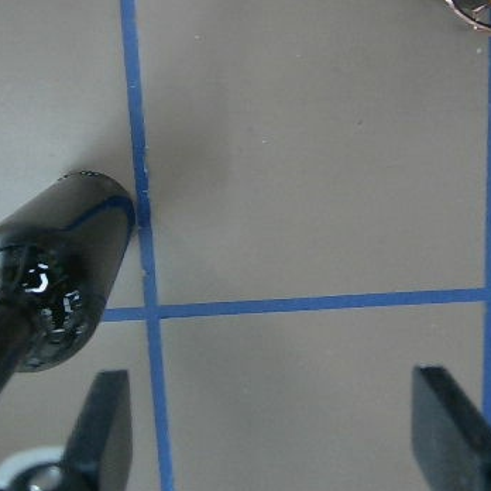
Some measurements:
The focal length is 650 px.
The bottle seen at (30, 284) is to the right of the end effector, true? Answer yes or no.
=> No.
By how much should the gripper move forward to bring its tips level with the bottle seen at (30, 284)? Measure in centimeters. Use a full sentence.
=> To be level with the bottle seen at (30, 284), the gripper must still advance 12.8 cm.
